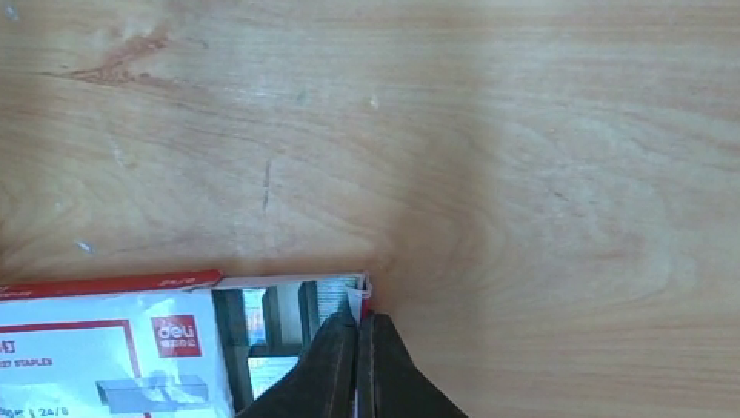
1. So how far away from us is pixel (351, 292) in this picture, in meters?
Approximately 0.143 m.
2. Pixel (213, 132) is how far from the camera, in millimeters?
That's 142 mm.
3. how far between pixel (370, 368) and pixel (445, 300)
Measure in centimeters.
Roughly 4.5 cm.
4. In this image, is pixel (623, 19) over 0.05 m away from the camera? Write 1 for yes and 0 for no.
1
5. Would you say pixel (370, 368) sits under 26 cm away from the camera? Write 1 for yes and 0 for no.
1
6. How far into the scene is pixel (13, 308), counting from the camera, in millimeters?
Around 147 mm.
